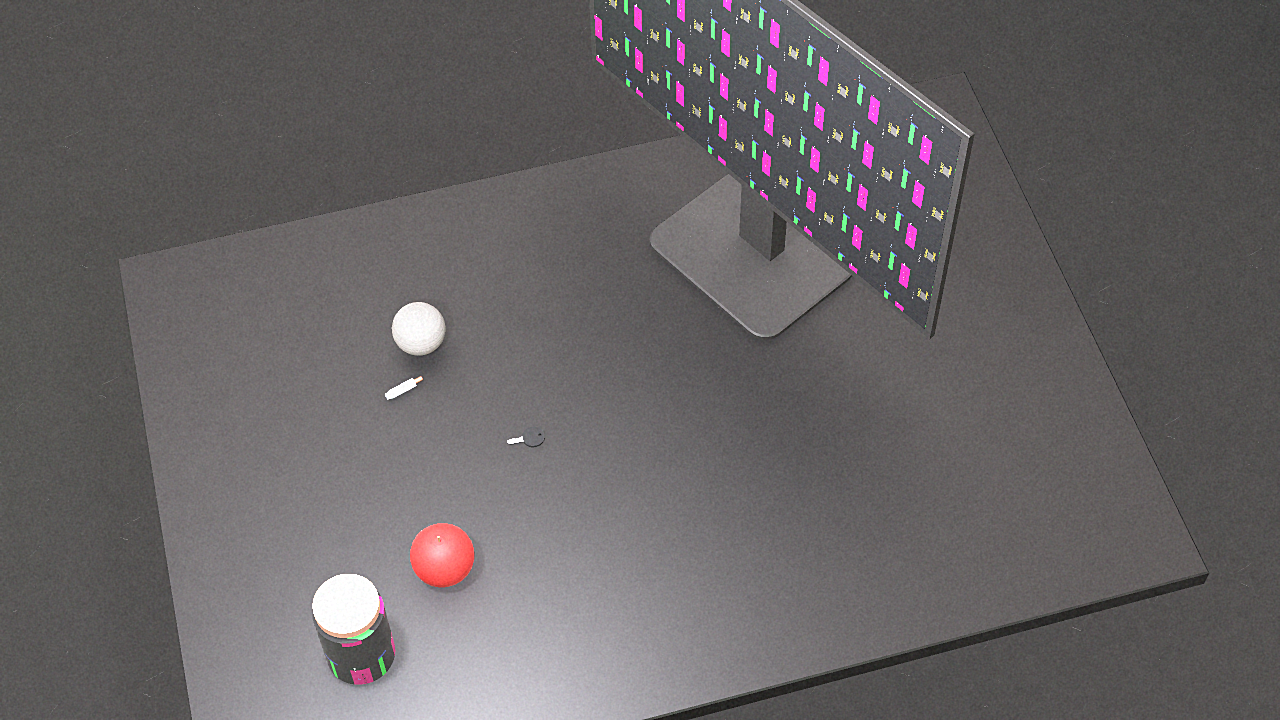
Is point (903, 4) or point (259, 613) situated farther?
point (903, 4)

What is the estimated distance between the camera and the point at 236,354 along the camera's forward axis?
2378mm

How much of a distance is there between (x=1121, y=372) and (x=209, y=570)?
1785 millimetres

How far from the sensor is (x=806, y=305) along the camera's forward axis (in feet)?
7.86

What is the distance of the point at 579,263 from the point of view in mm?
2446

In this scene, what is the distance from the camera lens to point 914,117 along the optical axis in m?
1.98

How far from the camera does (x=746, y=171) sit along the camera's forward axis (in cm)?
231.9

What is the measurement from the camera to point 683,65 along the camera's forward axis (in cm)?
228.4

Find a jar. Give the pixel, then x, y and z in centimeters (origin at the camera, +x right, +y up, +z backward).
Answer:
(353, 629), at (-29.6, -27.9, -203.2)

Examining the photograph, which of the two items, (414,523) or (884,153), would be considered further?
(414,523)

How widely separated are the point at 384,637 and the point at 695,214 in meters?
0.70

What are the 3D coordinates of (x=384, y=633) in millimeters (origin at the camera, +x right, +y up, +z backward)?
(-271, -290, -2083)

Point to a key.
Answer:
[530, 437]

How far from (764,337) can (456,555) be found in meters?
0.48

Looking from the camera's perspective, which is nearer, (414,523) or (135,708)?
(414,523)

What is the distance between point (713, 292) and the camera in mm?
2407

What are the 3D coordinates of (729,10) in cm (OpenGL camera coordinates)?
(9.7, 37.9, -213.2)

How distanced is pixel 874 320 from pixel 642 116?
56.32 inches

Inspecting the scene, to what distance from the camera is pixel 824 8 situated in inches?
152.79
